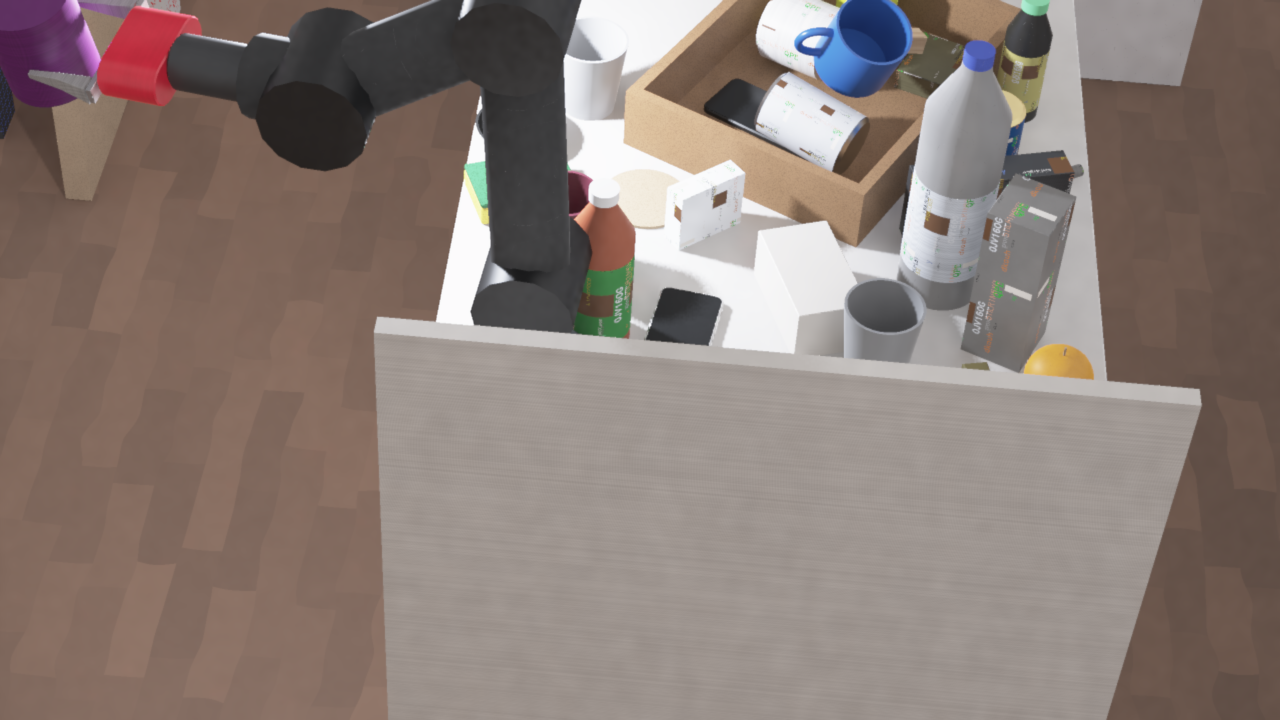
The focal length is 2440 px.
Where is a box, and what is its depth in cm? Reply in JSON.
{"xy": [704, 205], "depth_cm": 259.8}
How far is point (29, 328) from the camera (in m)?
3.731
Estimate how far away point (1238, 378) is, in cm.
378.6
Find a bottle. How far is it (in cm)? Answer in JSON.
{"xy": [607, 264], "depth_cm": 241.2}
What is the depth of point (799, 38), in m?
2.694
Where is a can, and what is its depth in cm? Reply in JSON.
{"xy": [811, 123], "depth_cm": 266.8}
